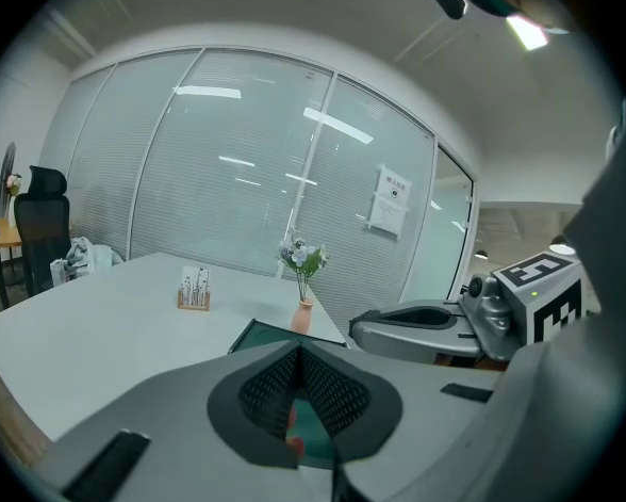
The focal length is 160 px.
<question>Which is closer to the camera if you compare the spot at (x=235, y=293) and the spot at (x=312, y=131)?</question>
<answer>the spot at (x=235, y=293)</answer>
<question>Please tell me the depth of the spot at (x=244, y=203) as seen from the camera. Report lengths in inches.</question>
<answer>around 36.5 inches</answer>
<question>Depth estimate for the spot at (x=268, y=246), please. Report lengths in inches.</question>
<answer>around 39.5 inches</answer>
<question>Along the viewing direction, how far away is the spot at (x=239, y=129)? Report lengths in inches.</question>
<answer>around 33.2 inches</answer>
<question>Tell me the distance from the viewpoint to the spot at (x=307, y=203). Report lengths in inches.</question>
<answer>around 40.6 inches</answer>
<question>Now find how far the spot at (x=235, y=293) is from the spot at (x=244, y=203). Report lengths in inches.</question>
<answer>around 22.5 inches</answer>
